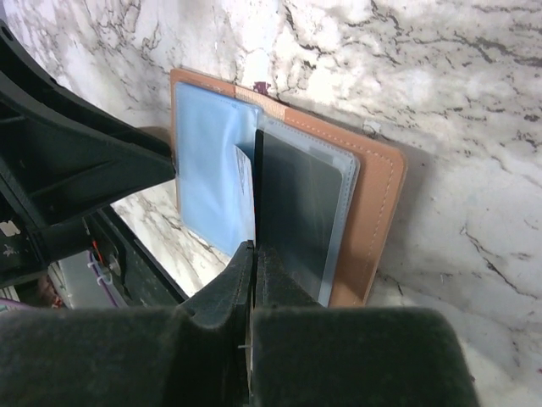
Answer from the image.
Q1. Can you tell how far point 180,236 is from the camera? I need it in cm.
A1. ~27.8cm

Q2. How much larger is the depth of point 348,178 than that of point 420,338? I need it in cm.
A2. ~9.9cm

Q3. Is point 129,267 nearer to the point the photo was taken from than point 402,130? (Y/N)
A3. N

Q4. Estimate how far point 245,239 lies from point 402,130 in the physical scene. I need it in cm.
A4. ~10.0cm

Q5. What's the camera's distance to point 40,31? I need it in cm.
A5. ~37.6cm

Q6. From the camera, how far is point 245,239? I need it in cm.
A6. ~18.3cm

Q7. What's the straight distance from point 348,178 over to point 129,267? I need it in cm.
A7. ~35.7cm

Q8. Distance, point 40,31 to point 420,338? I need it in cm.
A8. ~49.3cm

